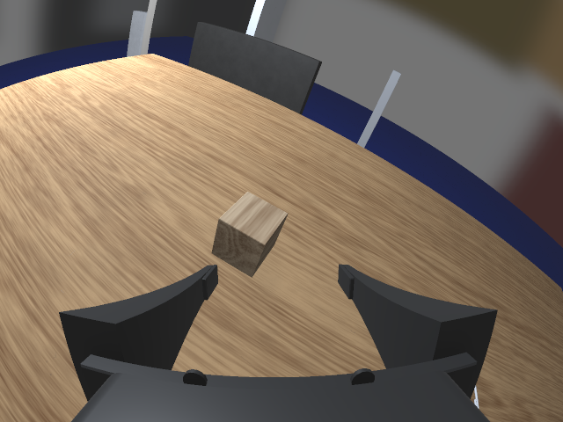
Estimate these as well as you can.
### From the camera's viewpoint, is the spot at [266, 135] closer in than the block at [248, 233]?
no

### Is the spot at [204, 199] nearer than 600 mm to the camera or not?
yes

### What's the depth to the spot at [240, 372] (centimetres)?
approx. 21.0 cm

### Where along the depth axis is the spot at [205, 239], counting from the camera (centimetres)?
approx. 30.8 cm

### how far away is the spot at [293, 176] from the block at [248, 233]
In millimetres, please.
approx. 226 mm

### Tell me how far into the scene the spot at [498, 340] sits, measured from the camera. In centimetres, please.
approx. 31.6 cm

